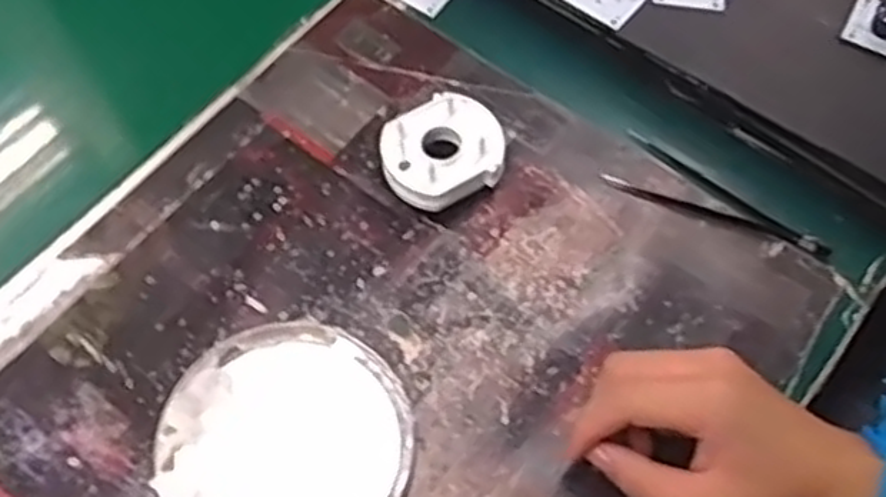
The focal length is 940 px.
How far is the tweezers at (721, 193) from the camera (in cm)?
55.9
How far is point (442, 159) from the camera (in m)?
0.537
